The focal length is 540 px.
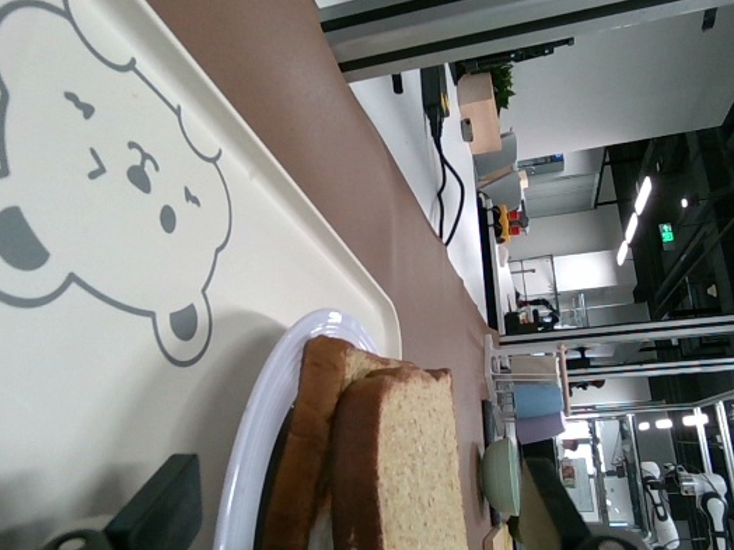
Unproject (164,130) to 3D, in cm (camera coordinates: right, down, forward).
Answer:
(-7.6, -5.5, 21.1)

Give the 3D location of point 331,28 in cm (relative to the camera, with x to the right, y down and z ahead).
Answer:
(-2.4, -16.7, 37.1)

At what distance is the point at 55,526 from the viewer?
0.15 metres

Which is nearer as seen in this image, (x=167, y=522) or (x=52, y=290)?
(x=167, y=522)

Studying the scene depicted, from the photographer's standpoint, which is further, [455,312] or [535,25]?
[455,312]

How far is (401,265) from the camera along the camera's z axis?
22.28 inches

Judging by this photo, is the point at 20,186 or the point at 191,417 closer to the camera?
the point at 20,186

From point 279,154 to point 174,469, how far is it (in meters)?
0.20

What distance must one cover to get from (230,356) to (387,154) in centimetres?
37.0

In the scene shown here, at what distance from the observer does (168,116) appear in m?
0.21

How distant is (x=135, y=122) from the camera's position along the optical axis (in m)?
0.20

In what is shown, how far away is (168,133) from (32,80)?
0.192 ft

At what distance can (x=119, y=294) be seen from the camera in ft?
0.59

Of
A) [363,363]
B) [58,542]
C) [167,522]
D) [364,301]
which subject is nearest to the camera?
[58,542]

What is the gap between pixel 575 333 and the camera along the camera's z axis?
136.9 cm

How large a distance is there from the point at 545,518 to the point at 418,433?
121 millimetres

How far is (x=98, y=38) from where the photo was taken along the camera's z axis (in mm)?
184

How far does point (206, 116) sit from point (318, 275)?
0.13 meters

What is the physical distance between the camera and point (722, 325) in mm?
1249

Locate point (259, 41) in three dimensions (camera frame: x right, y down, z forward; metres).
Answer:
(-0.056, -0.124, 0.292)

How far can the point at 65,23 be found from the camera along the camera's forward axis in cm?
17.1

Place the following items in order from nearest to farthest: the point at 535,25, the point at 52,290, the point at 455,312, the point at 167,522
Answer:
the point at 167,522, the point at 52,290, the point at 535,25, the point at 455,312

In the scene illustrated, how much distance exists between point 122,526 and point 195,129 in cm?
16.3
